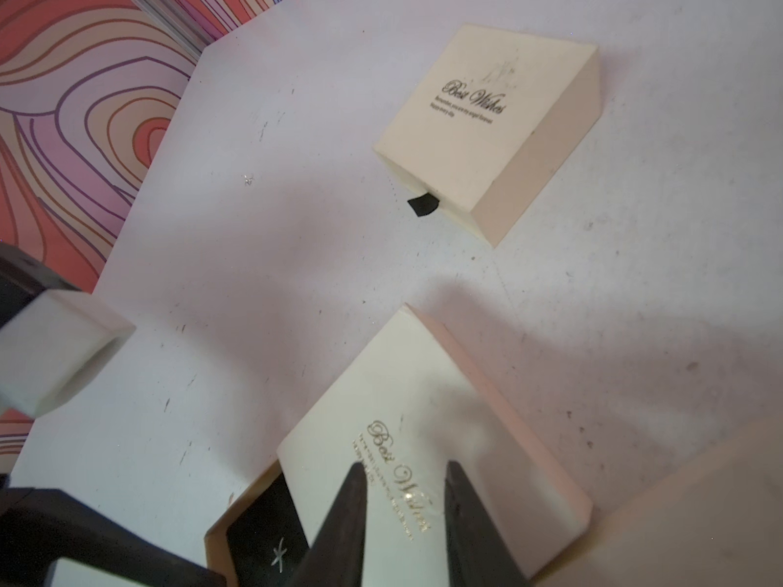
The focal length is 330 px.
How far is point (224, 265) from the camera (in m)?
0.307
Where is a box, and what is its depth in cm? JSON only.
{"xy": [502, 108], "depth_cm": 14.9}
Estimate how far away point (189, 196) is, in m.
0.403
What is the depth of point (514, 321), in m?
0.152
